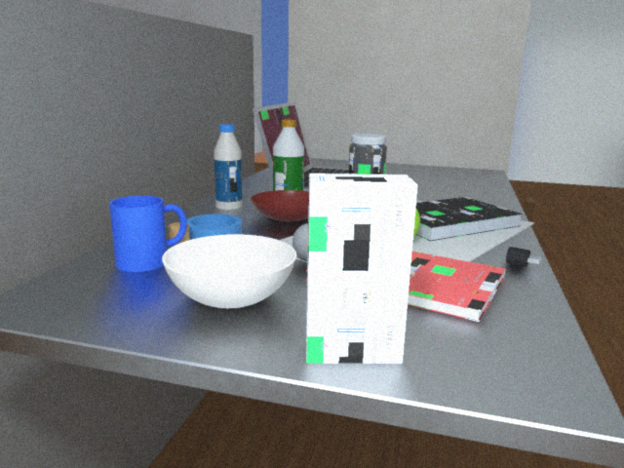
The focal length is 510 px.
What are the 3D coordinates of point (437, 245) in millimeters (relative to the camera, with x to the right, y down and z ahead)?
(205, 18, 836)

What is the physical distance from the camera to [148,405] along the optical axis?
1.249m

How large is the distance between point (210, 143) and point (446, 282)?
3.133 ft

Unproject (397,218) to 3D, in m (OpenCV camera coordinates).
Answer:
(0.075, -0.013, 0.449)

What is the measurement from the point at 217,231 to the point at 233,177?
224 mm

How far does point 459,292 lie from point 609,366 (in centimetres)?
149.1

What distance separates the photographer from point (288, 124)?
1031 millimetres

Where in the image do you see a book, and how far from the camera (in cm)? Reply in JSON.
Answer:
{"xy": [462, 217], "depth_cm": 91.0}

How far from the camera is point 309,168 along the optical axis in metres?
1.437

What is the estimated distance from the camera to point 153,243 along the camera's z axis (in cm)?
70.3

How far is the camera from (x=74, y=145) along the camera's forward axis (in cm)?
91.6

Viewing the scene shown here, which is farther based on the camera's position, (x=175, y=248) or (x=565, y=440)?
(x=175, y=248)

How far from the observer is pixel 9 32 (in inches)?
29.94

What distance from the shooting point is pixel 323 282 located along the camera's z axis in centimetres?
46.5

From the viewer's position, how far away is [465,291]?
2.049 feet

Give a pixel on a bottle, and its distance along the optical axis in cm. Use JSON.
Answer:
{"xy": [289, 159], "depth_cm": 103.5}

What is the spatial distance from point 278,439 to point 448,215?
0.823 m

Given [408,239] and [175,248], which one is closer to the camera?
[408,239]

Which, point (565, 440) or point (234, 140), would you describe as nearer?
point (565, 440)
